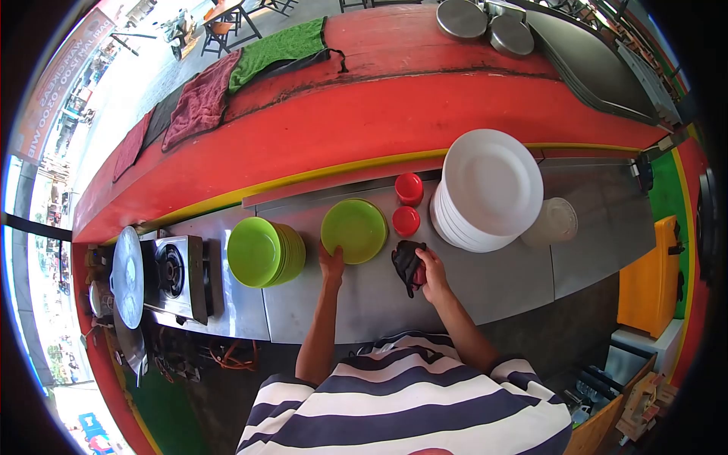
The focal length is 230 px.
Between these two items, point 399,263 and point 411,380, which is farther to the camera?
point 399,263

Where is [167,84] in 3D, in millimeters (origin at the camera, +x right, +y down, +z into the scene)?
(-4107, -3028, 2841)

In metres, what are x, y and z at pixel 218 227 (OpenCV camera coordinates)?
(-0.589, -0.003, 0.825)

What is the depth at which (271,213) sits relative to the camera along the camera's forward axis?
0.779 metres

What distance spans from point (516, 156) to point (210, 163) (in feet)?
2.294

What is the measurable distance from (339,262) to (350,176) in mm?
264

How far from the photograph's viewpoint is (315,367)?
40.8 cm

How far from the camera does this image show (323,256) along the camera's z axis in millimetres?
589

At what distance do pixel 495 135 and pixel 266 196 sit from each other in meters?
0.664

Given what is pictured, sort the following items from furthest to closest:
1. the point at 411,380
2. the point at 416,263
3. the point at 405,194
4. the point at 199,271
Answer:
the point at 199,271, the point at 405,194, the point at 416,263, the point at 411,380

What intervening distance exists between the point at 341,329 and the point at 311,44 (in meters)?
0.780

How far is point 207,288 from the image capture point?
2.500ft

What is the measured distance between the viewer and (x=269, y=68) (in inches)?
13.57

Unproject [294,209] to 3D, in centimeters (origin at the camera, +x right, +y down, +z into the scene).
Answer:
(-22.9, -6.2, 76.8)

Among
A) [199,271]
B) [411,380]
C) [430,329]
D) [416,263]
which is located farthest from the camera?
[199,271]

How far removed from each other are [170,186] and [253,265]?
0.394 meters

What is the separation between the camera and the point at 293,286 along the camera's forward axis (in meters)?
0.718

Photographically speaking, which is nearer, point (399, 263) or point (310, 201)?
point (399, 263)

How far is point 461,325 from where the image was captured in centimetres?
42.3

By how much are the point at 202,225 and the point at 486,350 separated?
41.91 inches

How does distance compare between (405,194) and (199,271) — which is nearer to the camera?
(405,194)

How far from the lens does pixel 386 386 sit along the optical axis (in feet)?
0.988

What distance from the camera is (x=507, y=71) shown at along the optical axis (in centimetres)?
28.3
